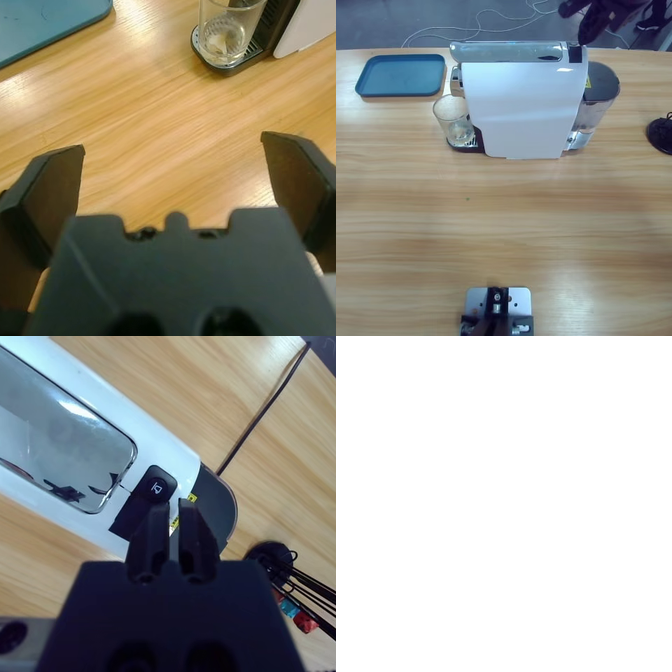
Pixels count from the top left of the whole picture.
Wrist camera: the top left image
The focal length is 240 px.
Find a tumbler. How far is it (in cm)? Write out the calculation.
Pixel: (233, 10)
Opposite edges: (199, 8), (262, 12)
Size in pixels = √((262 - 199)² + (12 - 8)²) = 63 px
Physical size ≈ 6.6 cm
Depth = focal length × physical size / size in pixels = 240 × 6.6 / 63 = 25.1 cm
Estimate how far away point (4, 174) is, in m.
0.296
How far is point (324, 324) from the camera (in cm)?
3.8
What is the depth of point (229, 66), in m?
0.314
